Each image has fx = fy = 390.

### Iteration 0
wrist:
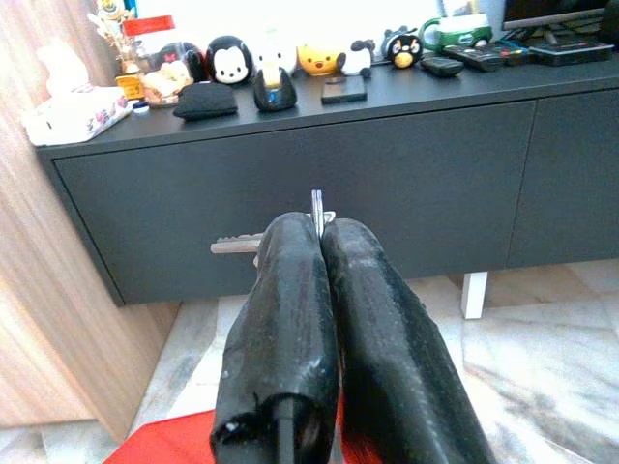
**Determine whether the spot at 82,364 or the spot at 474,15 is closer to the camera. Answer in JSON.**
{"value": "spot at 82,364"}

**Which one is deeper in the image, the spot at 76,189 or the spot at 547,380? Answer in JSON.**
{"value": "spot at 547,380"}

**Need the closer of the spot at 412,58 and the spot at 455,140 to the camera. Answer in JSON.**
{"value": "spot at 455,140"}

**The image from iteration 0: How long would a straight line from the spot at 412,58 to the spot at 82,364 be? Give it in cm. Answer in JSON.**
{"value_cm": 87.8}


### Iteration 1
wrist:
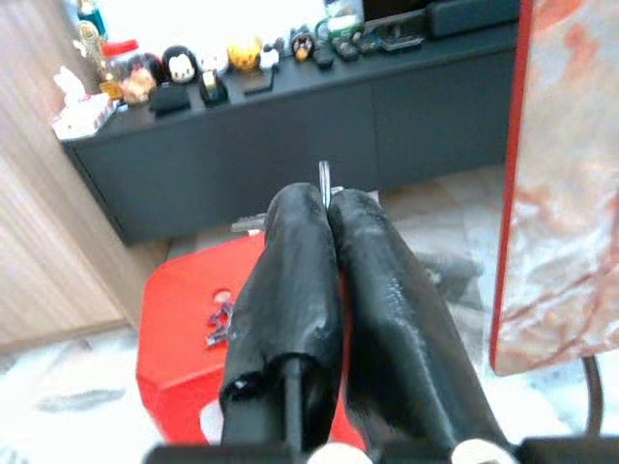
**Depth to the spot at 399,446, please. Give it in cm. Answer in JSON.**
{"value_cm": 6.1}

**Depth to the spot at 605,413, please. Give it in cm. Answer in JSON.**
{"value_cm": 79.4}

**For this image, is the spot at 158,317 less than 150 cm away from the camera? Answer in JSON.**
{"value": true}


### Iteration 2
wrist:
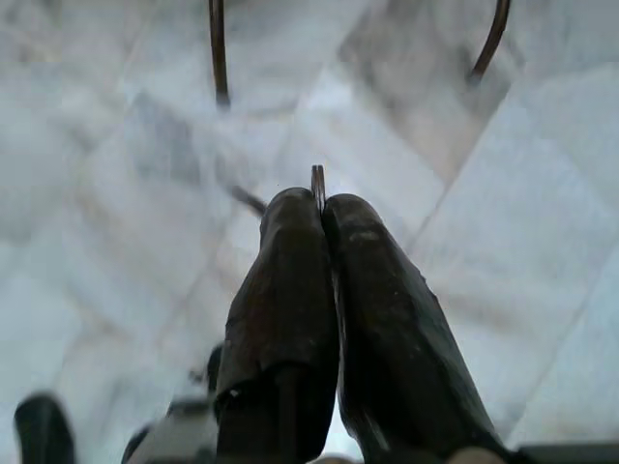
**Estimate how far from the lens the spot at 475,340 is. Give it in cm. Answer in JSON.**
{"value_cm": 70.5}


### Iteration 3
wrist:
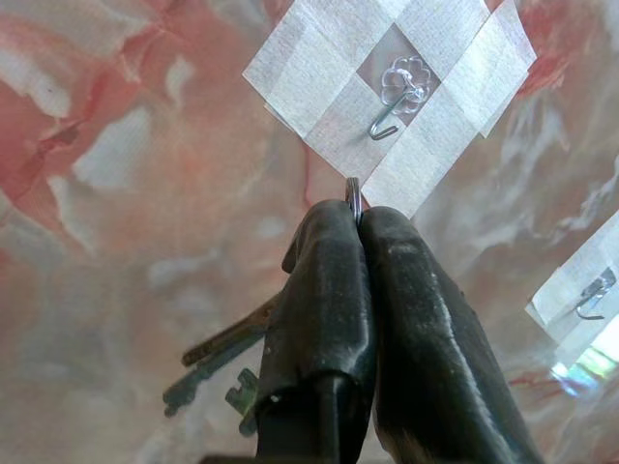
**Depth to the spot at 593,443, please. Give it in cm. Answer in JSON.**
{"value_cm": 38.8}

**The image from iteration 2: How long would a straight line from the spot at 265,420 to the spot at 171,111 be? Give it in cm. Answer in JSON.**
{"value_cm": 72.1}

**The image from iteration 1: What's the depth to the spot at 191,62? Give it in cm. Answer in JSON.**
{"value_cm": 120.3}


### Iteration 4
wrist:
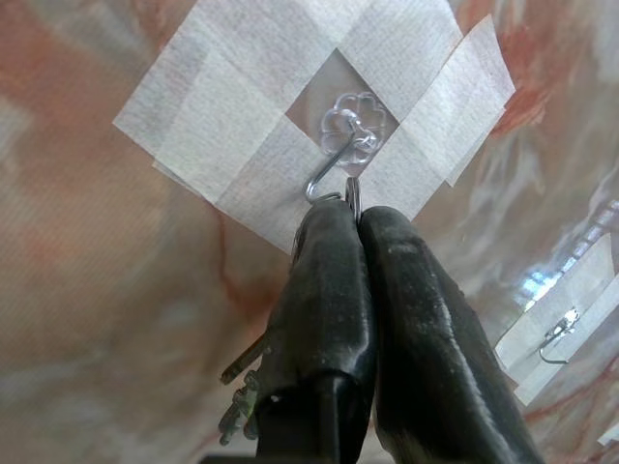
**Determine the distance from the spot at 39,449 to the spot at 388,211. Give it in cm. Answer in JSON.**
{"value_cm": 13.3}


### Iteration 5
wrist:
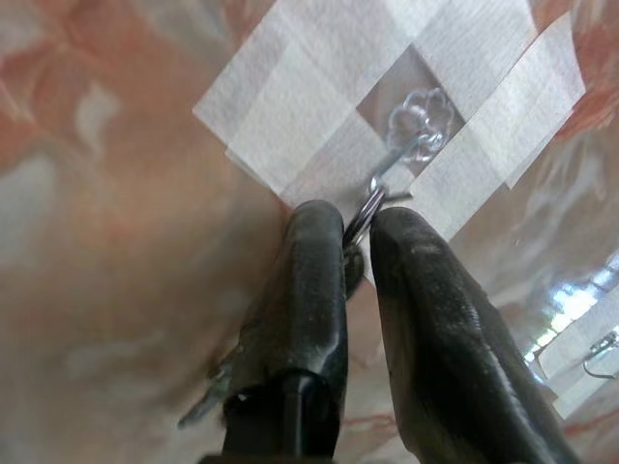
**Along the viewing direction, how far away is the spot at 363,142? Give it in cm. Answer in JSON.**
{"value_cm": 11.7}

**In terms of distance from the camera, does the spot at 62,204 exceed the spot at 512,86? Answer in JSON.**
{"value": false}

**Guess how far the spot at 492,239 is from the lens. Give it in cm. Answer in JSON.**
{"value_cm": 15.4}

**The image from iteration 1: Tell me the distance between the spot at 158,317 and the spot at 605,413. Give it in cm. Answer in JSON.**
{"value_cm": 89.6}

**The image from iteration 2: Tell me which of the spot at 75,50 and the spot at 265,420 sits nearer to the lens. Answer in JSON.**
{"value": "spot at 265,420"}

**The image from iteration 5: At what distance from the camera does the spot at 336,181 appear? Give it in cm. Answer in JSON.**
{"value_cm": 11.9}

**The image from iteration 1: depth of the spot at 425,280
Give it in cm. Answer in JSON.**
{"value_cm": 6.8}

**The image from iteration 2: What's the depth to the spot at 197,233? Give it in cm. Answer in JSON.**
{"value_cm": 68.2}

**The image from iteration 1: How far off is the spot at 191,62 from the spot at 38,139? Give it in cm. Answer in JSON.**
{"value_cm": 50.1}

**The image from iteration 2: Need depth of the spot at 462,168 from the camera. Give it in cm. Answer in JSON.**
{"value_cm": 73.7}

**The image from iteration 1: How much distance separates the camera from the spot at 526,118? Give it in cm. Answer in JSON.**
{"value_cm": 38.7}

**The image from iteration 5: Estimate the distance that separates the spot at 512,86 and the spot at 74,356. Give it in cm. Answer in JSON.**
{"value_cm": 15.9}

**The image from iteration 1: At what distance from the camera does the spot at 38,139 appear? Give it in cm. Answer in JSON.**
{"value_cm": 91.5}

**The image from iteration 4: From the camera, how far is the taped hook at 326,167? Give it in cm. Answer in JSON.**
{"value_cm": 12.6}

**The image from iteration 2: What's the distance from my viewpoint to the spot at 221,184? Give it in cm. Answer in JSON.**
{"value_cm": 69.6}

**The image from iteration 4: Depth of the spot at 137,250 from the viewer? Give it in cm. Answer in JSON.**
{"value_cm": 11.0}

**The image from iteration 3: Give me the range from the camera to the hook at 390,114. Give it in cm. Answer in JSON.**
{"value_cm": 16.8}

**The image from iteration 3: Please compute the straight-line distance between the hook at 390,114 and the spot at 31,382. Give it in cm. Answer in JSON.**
{"value_cm": 18.9}

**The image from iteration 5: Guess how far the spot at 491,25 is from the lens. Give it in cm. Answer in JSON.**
{"value_cm": 11.4}

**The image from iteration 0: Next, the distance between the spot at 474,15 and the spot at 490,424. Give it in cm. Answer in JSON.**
{"value_cm": 85.5}

